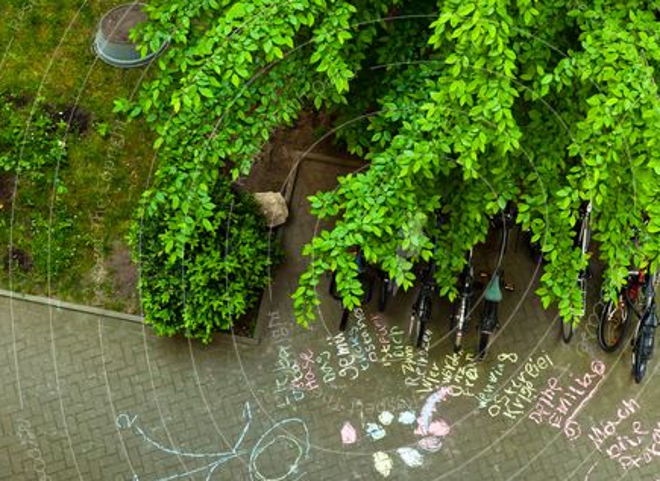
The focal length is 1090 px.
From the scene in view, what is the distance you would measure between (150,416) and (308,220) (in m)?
2.96

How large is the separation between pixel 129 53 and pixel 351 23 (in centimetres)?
405

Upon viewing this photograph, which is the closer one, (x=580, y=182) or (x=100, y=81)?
(x=580, y=182)

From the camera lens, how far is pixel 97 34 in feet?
45.2

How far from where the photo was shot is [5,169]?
13.1 metres

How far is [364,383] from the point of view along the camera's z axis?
1222cm

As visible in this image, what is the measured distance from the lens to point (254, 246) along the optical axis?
12276mm

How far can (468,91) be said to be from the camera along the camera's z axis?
29.6ft

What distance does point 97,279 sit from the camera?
12749 mm

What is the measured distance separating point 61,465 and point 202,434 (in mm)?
1529

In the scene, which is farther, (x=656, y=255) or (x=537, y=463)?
(x=537, y=463)

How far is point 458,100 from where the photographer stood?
9.19 meters

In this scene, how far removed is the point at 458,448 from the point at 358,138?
3.58m

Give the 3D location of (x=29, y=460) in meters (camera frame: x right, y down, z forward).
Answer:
(-3.24, 2.38, 11.91)

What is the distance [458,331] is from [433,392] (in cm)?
75

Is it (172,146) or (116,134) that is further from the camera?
(116,134)

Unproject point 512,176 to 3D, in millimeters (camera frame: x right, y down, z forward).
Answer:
(1748, -612, 10382)

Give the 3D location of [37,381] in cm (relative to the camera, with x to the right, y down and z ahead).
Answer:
(-325, 157, 1229)

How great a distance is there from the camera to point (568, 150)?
983 centimetres

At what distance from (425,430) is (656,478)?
2635 mm

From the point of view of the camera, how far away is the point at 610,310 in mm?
12329
